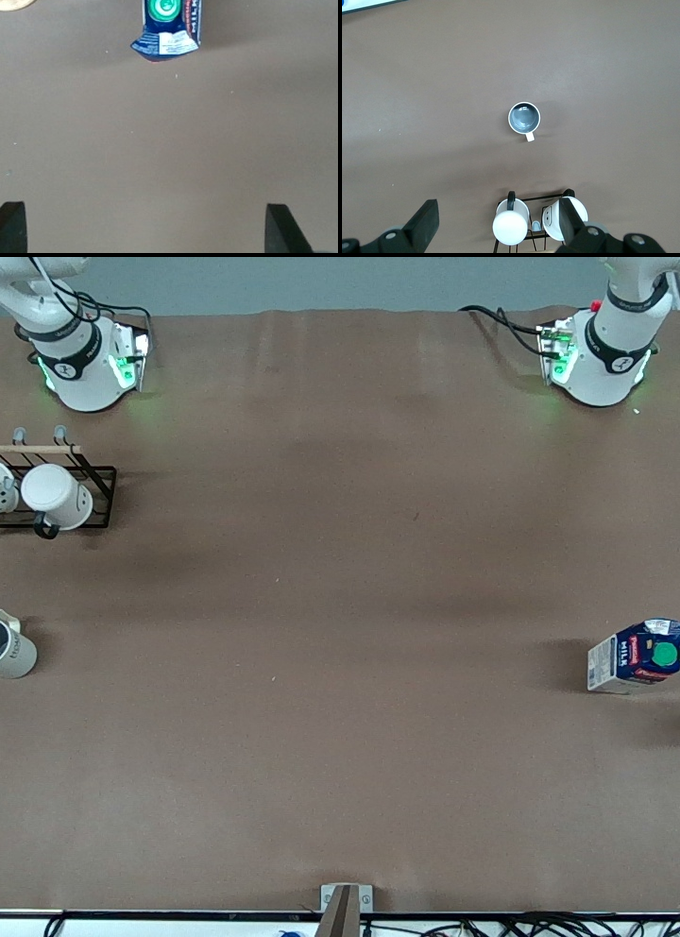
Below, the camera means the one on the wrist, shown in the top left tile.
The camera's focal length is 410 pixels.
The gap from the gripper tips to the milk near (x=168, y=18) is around 0.261 metres.
